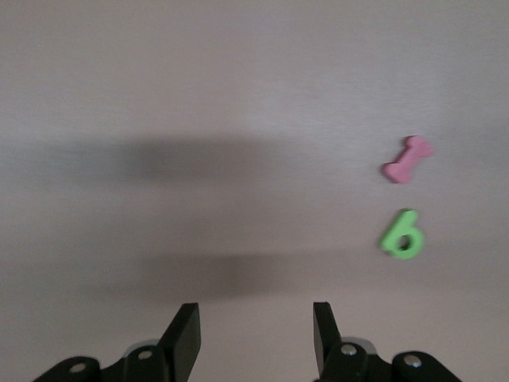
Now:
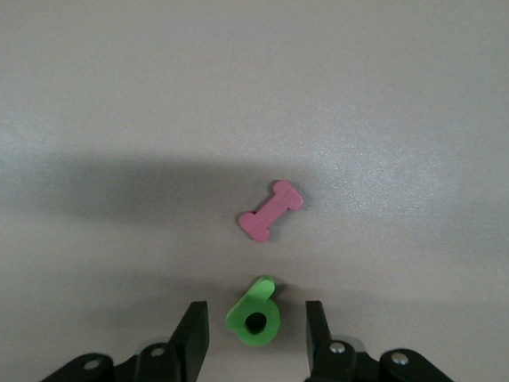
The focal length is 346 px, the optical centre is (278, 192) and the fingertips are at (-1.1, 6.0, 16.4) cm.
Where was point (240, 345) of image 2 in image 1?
[392, 260]
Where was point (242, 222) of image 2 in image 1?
[386, 171]
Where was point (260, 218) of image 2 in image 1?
[400, 166]
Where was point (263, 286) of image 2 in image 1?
[408, 215]
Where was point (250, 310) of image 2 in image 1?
[398, 234]
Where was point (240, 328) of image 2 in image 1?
[392, 247]
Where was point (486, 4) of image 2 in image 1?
out of view
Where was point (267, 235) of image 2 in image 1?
[407, 178]
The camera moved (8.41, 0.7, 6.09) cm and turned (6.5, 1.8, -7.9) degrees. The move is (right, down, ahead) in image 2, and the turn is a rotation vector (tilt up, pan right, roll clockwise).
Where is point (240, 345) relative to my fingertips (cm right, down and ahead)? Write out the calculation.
Same point in image 1: (392, 260)
Lens distortion: small
Corrected for the turn = (392, 260) rotated by (-6.5, -1.8, 7.9) degrees = (370, 316)
Parallax in x = 370 - 240 = 130 px
Pixels from centre = 370 - 278 = 92 px
Depth = (focal length · move right - pixels from centre · move ahead) / parallax = (346 · 8.41 - 92 · 6.09) / 130 = (2909.86 - 560.28) / 130 = 2349.58 / 130 = 18.1 cm
Right of the camera = (x - centre x) · depth / focal length = (240 - 278) · 18.1 / 346 = -2.0 cm
Down from the camera = (y - centre y) · depth / focal length = (345 - 192) · 18.1 / 346 = 8.0 cm
Offset = (right, down, depth) - fingertips = (-2.0, 8.0, 18.1) - (-1.1, 6.0, 16.4) = (-0.9, 2.0, 1.7) cm
Between the fingers? no
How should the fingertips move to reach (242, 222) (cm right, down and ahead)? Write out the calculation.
Same point in image 1: (386, 171)
Lens distortion: small
Corrected for the turn = (386, 171) rotated by (-6.5, -1.8, 7.9) degrees = (374, 224)
Parallax in x = 374 - 242 = 132 px
Pixels from centre = 374 - 278 = 96 px
Depth = (focal length · move right - pixels from centre · move ahead) / parallax = (346 · 8.41 - 96 · 6.09) / 132 = (2909.86 - 584.64) / 132 = 2325.22 / 132 = 17.6 cm
Right of the camera = (x - centre x) · depth / focal length = (242 - 278) · 17.6 / 346 = -1.8 cm
Down from the camera = (y - centre y) · depth / focal length = (222 - 192) · 17.6 / 346 = 1.5 cm
Offset = (right, down, depth) - fingertips = (-1.8, 1.5, 17.6) - (-1.1, 6.0, 16.4) = (-0.7, -4.5, 1.2) cm
Between the fingers? no
